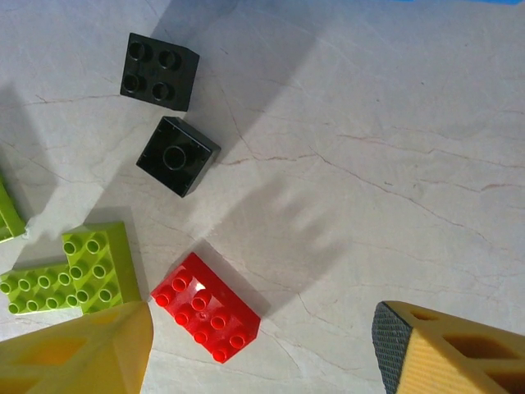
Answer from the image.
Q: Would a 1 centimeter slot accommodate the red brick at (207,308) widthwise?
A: No
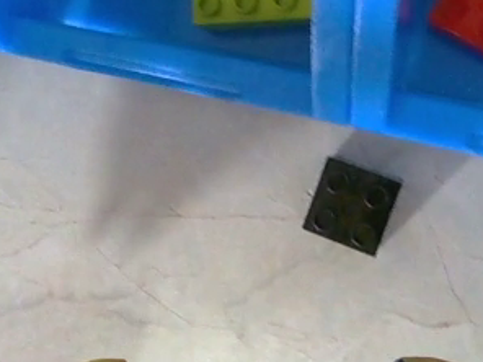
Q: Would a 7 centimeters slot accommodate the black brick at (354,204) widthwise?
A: Yes
